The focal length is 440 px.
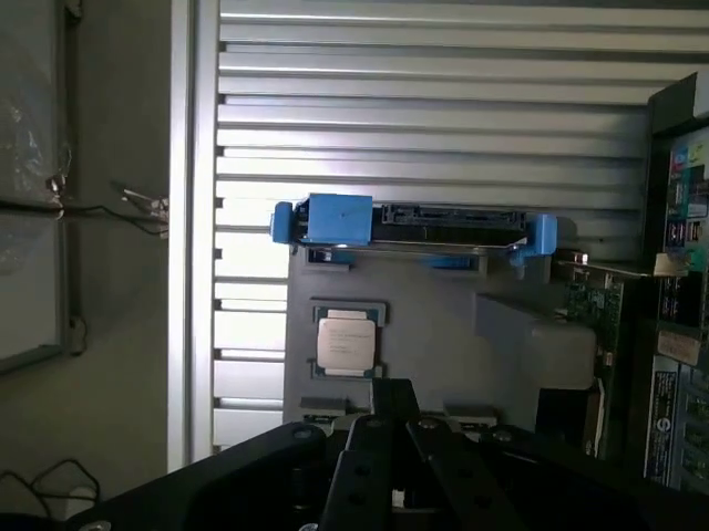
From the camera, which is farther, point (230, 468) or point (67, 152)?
point (67, 152)

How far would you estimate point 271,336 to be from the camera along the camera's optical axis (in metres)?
0.344

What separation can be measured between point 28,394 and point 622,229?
57.25 inches

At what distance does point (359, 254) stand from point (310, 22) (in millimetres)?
183

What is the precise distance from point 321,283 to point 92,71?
3.800 ft

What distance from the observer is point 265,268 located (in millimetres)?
342

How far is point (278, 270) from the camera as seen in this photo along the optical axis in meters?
0.342

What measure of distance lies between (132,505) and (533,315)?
200mm

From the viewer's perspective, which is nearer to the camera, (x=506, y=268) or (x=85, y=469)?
(x=506, y=268)

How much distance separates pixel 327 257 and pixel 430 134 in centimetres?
12.4

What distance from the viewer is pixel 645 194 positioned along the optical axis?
12.45 inches

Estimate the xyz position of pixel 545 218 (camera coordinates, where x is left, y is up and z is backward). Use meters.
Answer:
(-0.076, 0.021, -0.172)

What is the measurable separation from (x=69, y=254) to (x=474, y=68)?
1177 millimetres

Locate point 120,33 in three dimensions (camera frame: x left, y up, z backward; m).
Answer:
(0.606, 0.617, -1.120)

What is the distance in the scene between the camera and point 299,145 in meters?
0.338

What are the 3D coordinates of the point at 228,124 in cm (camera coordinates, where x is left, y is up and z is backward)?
(9.7, 11.4, -33.9)

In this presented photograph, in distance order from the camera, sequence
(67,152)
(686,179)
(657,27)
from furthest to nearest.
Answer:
(67,152) > (657,27) > (686,179)

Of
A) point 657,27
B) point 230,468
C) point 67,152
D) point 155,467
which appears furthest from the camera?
point 155,467

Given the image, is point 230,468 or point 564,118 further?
point 564,118

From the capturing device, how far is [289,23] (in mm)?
334

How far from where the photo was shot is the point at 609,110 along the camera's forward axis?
33.1cm

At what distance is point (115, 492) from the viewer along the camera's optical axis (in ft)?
3.946

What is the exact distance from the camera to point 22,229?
3.436 ft
